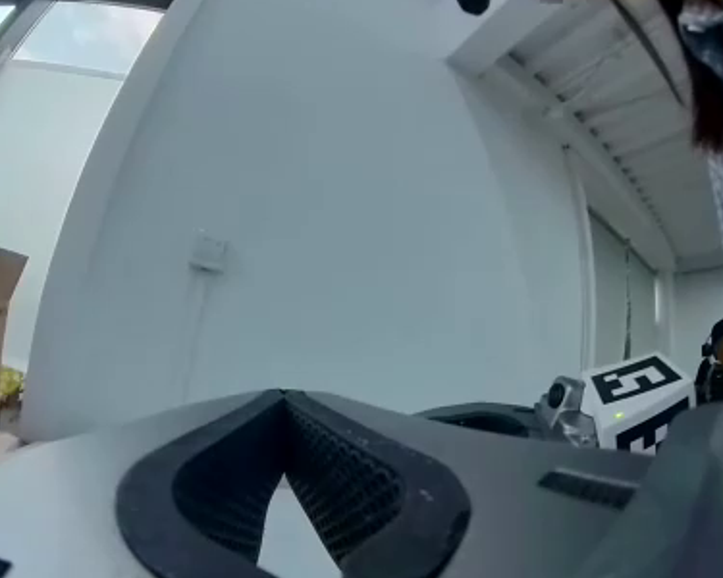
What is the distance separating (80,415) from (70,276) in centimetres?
32.5

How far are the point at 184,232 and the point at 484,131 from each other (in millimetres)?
1291

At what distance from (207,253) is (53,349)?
424 mm

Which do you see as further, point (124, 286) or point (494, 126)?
point (494, 126)

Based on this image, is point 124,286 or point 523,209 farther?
point 523,209

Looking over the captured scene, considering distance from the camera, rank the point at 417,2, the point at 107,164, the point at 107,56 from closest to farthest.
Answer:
1. the point at 107,164
2. the point at 107,56
3. the point at 417,2

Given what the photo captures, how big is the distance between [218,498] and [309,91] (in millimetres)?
982

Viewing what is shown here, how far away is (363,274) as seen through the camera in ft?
2.698

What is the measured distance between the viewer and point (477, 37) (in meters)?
1.025

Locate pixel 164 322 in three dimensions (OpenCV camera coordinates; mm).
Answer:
(-432, 88, 556)

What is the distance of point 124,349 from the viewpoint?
0.504 meters

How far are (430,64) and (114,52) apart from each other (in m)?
1.404

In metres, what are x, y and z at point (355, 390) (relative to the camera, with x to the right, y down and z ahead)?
(-0.008, 0.274, 0.792)

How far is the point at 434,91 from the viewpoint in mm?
1073

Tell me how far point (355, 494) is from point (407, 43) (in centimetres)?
148.6

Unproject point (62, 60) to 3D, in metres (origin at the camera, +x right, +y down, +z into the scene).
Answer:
(-1.196, -0.974, 0.570)

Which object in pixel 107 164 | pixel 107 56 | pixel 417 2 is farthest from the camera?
pixel 417 2

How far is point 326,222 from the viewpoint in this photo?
30.45 inches

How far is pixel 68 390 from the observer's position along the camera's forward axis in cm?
42.5

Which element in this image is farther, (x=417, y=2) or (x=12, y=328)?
(x=417, y=2)

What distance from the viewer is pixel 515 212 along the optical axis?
1252 mm

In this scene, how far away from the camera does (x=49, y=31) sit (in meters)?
0.507

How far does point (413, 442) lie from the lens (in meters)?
0.081
